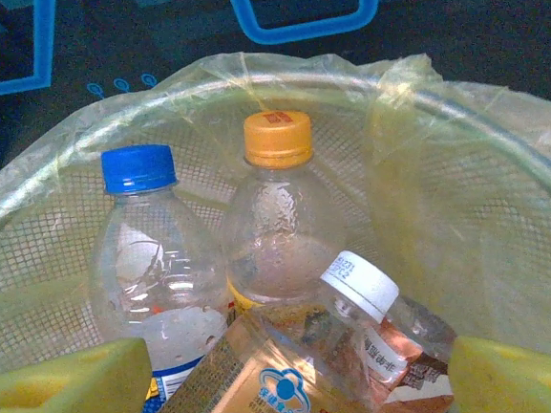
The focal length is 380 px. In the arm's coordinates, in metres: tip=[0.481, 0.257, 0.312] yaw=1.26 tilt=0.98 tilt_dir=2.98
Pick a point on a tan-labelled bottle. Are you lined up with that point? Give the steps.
Tan-labelled bottle: at (264, 389)
Spot straight below the gripper: (322, 373)
Offset right in the image ≈ -0.018 m
Offset up in the image ≈ -0.005 m
Image right, in the arm's axes = (cos(yaw), sin(yaw)) = (cos(1.26), sin(1.26)) = (0.306, 0.952)
Image up, in the arm's axes = (-sin(yaw), cos(yaw)) = (-0.952, 0.306)
Move = offset right · image right + offset up · image up = -0.018 · (0.306, 0.952) + (-0.005) · (-0.952, 0.306) = (-0.001, -0.019) m
Goal = tip + move = (0.481, 0.257) + (-0.001, -0.019) = (0.480, 0.238) m
Length of the move = √((-0.001)² + (-0.019)²) = 0.019 m
Lined up (within 0.02 m)? 0.019 < 0.02, so yes
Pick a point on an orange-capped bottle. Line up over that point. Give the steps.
Orange-capped bottle: at (277, 223)
Spot straight below the gripper: (322, 373)
Offset right in the image ≈ -0.021 m
Offset up in the image ≈ 0.069 m
Image right, in the arm's axes = (cos(yaw), sin(yaw)) = (cos(1.26), sin(1.26)) = (0.306, 0.952)
Image up, in the arm's axes = (-sin(yaw), cos(yaw)) = (-0.952, 0.306)
Move = offset right · image right + offset up · image up = -0.021 · (0.306, 0.952) + 0.069 · (-0.952, 0.306) = (-0.072, 0.001) m
Goal = tip + move = (0.481, 0.257) + (-0.072, 0.001) = (0.409, 0.258) m
Length of the move = √((-0.072)² + 0.001²) = 0.072 m
Already lined up (within 0.02 m)? 0.072 ≥ 0.02, so no
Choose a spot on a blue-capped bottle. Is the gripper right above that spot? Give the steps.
Blue-capped bottle: at (143, 262)
Spot straight below the gripper: (322, 373)
Offset right in the image ≈ -0.076 m
Offset up in the image ≈ 0.047 m
Image right, in the arm's axes = (cos(yaw), sin(yaw)) = (cos(1.26), sin(1.26)) = (0.306, 0.952)
Image up, in the arm's axes = (-sin(yaw), cos(yaw)) = (-0.952, 0.306)
Move = offset right · image right + offset up · image up = -0.076 · (0.306, 0.952) + 0.047 · (-0.952, 0.306) = (-0.068, -0.058) m
Goal = tip + move = (0.481, 0.257) + (-0.068, -0.058) = (0.413, 0.199) m
Length of the move = √((-0.068)² + (-0.058)²) = 0.089 m
Lined up (within 0.02 m)? 0.089 ≥ 0.02, so no
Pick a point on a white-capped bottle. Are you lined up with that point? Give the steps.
White-capped bottle: at (368, 314)
Spot straight below the gripper: (322, 373)
Offset right in the image ≈ 0.017 m
Offset up in the image ≈ 0.023 m
Image right, in the arm's axes = (cos(yaw), sin(yaw)) = (cos(1.26), sin(1.26)) = (0.306, 0.952)
Image up, in the arm's axes = (-sin(yaw), cos(yaw)) = (-0.952, 0.306)
Move = offset right · image right + offset up · image up = 0.017 · (0.306, 0.952) + 0.023 · (-0.952, 0.306) = (-0.017, 0.023) m
Goal = tip + move = (0.481, 0.257) + (-0.017, 0.023) = (0.464, 0.280) m
Length of the move = √((-0.017)² + 0.023²) = 0.029 m
Lined up (within 0.02 m)? 0.029 ≥ 0.02, so no
